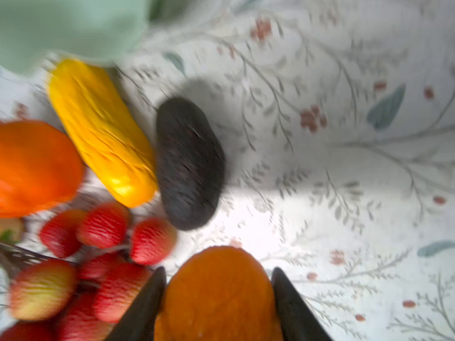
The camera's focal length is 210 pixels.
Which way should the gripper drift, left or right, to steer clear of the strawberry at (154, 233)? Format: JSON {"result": "right"}
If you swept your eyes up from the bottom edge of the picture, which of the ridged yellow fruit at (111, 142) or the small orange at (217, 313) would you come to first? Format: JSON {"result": "the small orange"}
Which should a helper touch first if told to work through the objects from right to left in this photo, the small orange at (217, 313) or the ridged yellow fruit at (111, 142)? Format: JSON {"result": "the small orange"}
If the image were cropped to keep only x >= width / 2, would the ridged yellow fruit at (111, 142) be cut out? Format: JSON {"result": "yes"}
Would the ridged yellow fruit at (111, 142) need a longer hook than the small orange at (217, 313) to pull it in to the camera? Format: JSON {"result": "yes"}
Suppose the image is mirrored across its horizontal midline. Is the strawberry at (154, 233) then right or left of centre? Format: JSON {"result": "left"}
